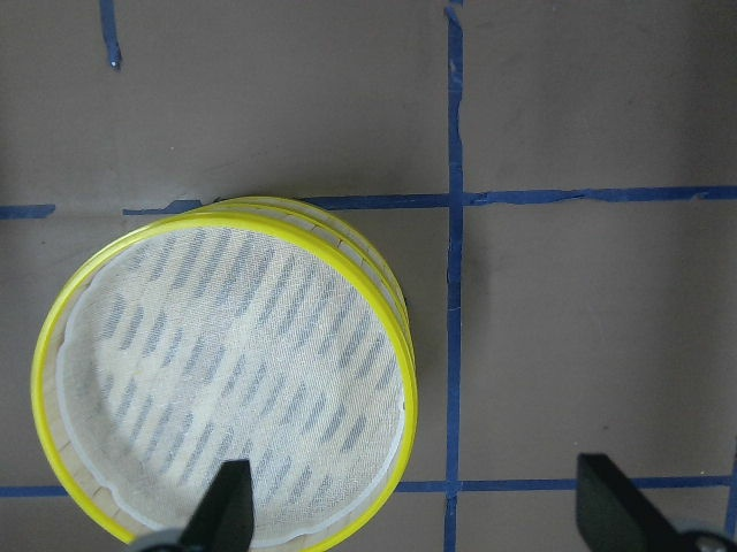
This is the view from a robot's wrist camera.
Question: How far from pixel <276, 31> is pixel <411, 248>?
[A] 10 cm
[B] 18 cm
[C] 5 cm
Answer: B

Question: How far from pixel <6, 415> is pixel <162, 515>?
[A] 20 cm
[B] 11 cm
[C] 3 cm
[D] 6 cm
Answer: A

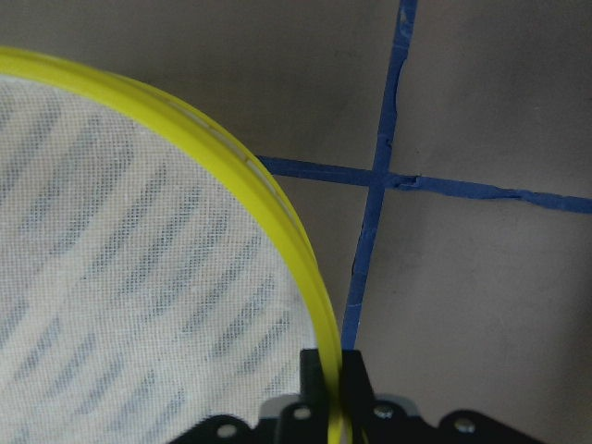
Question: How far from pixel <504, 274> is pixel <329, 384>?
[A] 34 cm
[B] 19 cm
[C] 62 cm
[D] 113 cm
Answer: B

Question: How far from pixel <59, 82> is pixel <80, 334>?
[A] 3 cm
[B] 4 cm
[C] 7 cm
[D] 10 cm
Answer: D

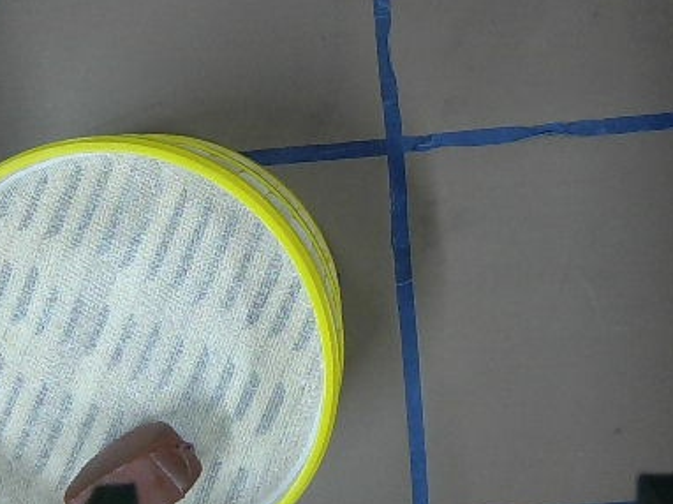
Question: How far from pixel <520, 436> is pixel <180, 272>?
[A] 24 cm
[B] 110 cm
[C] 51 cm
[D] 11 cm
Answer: A

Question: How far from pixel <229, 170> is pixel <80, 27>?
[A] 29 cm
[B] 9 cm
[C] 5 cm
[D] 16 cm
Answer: D

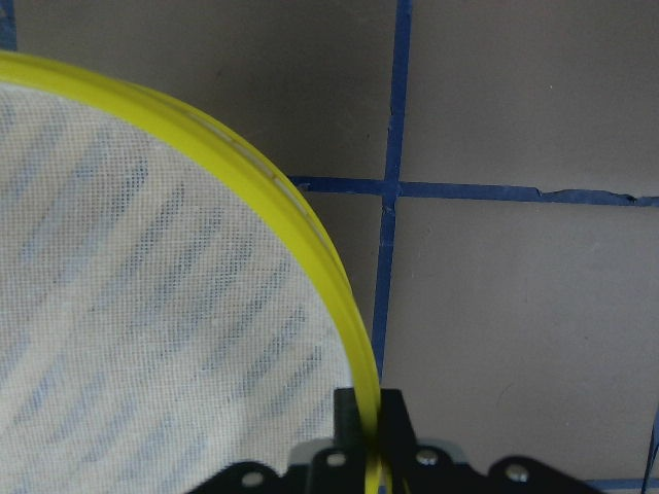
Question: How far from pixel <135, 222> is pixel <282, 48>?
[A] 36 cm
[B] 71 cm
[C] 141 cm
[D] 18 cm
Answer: D

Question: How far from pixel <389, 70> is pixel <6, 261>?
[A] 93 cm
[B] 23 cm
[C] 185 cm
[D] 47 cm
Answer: B

